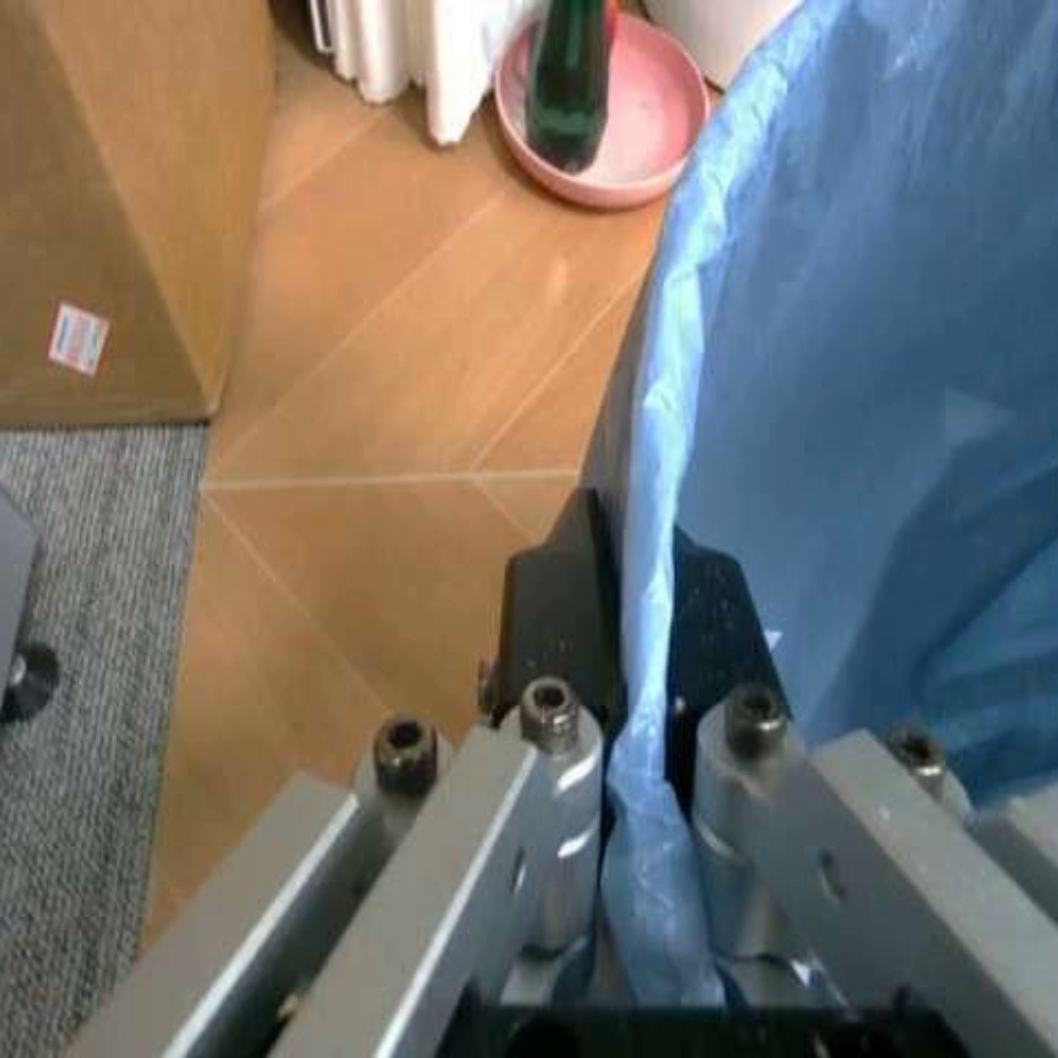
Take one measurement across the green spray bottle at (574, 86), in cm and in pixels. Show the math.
Physical size ~ 7.0 cm
Edge pixels: (531, 84), (608, 88)
Size in the image = sqrt((608 - 531)**2 + (88 - 84)**2) = 77 px
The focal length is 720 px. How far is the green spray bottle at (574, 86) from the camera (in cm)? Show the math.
Distance = focal length * physical size / size in the image = 720 * 7.0 / 77 = 65.5 cm
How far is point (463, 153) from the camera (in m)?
0.69
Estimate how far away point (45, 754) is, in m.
0.45
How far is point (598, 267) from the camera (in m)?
0.64
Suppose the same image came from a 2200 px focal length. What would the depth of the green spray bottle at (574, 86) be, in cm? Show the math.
Distance = focal length * physical size / size in the image = 2200 * 7.0 / 77 = 200.0 cm
